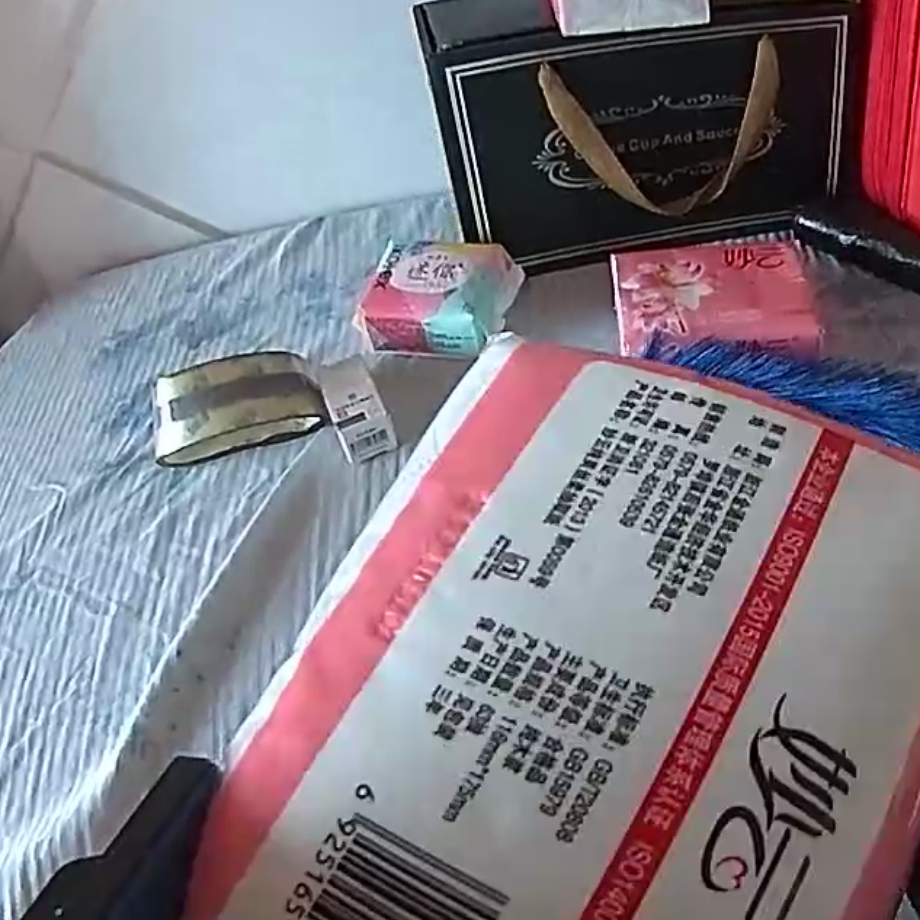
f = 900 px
To carry the small pink-and-teal tissue pack seen at <439, 297> over to the flattened metallic gold wrapper seen at <239, 409>, should the arm head toward the right side of the frame? Format: JSON
Answer: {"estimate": "no"}
To close the gap between the pink flowered tissue pack seen at <712, 289> and the small pink-and-teal tissue pack seen at <439, 297> by moving only the pink flowered tissue pack seen at <712, 289>, which way should the arm slide it in the image, right or left? Format: JSON
Answer: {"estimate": "left"}
